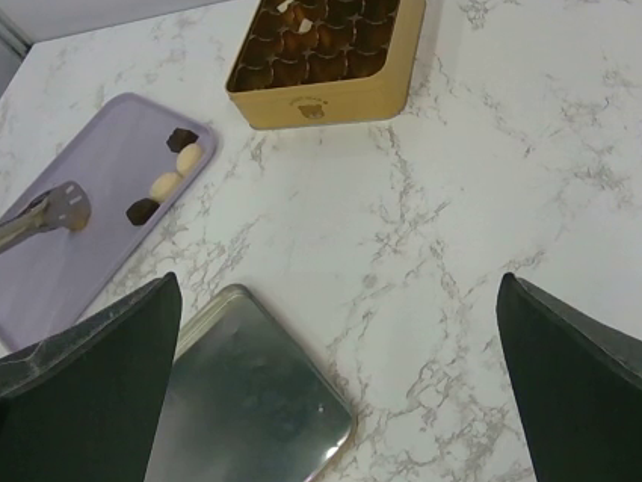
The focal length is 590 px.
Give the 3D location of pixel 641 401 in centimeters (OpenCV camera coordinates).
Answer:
(4.2, 2.1, 7.7)

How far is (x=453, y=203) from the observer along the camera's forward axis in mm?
496

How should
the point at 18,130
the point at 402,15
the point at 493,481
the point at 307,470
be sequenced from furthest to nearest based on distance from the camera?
the point at 18,130
the point at 402,15
the point at 307,470
the point at 493,481

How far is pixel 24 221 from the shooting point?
1.964 ft

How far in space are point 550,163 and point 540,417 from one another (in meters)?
0.40

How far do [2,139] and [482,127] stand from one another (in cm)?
68.7

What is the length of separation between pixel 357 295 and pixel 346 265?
32 mm

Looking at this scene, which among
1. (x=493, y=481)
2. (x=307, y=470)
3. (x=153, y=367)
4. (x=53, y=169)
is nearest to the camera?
(x=153, y=367)

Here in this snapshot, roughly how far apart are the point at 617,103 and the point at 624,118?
0.059 feet

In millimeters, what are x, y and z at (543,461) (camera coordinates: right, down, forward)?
(44, 44, 118)

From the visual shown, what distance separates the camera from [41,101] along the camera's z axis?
86.1cm

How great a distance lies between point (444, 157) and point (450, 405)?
219 millimetres

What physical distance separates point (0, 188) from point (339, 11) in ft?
1.66

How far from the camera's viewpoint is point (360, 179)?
1.808ft

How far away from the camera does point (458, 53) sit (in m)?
0.58

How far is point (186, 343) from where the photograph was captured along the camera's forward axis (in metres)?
0.53

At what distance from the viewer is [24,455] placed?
8.1 cm

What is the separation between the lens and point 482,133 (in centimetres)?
52.1

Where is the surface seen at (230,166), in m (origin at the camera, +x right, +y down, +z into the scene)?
(-0.096, -0.079, 0.630)

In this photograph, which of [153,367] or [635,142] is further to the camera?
[635,142]

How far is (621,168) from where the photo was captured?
0.45m

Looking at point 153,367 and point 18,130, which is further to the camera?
point 18,130

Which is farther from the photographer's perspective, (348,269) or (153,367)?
(348,269)
